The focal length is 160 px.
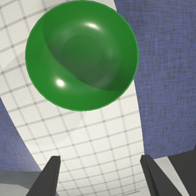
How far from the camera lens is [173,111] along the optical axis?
401mm

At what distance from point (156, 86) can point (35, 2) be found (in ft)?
1.06

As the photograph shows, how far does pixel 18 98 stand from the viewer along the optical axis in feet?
1.13

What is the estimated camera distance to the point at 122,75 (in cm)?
31.0

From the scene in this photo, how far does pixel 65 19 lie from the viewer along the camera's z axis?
0.888 feet

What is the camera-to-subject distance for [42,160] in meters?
0.42

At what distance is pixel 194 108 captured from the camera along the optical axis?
406 mm

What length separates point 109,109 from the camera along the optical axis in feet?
1.24

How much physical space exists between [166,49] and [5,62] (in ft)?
1.17

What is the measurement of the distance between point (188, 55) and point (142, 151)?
28.9 centimetres

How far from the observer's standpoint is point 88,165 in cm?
44.1

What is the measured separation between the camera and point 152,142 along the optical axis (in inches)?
17.02

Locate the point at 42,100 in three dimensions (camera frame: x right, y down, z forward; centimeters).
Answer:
(-12.4, 0.6, 35.2)

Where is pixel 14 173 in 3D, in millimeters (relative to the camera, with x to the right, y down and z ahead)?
(-387, 358, 639)

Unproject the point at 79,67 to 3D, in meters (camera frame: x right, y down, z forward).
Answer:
(-0.038, -0.062, 0.329)
